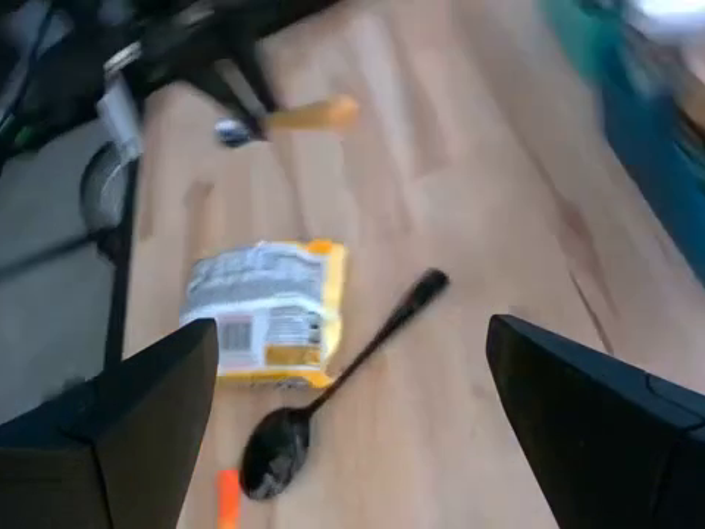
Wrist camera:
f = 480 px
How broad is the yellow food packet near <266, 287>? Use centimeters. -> Roughly 12.0 centimeters.
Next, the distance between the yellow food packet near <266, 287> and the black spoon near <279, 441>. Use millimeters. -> ~106 millimeters
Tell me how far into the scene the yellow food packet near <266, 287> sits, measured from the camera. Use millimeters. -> Roughly 345 millimeters from the viewpoint.
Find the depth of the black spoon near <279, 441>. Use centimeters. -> Approximately 31.9 centimeters.
